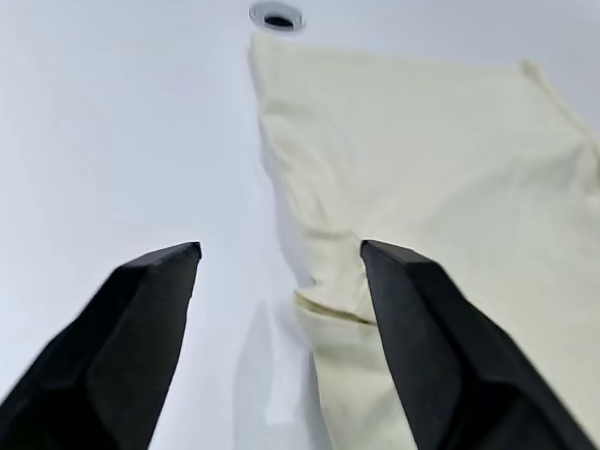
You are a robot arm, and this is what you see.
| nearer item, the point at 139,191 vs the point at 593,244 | point at 139,191 |
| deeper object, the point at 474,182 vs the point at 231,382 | point at 474,182 |
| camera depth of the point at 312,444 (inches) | 5 |
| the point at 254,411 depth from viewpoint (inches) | 6 |
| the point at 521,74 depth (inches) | 13 |
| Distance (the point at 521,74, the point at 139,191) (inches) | 15 |
